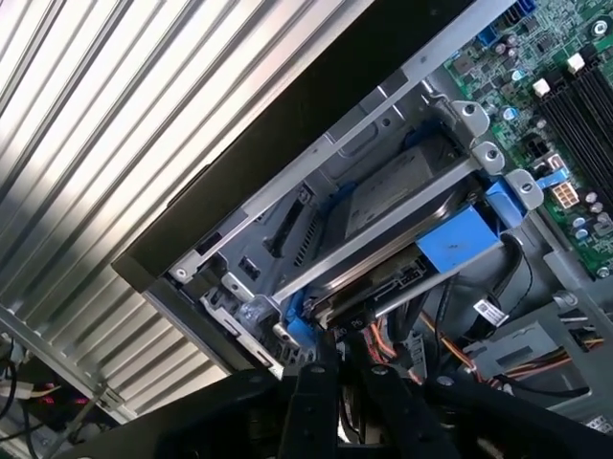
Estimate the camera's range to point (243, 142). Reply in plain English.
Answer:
Depth: 13.6 cm.
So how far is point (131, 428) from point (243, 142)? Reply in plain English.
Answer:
Estimated: 9.4 cm.
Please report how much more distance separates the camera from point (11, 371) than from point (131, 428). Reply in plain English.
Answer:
Roughly 50.7 cm.
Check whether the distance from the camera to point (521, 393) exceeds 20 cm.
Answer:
yes
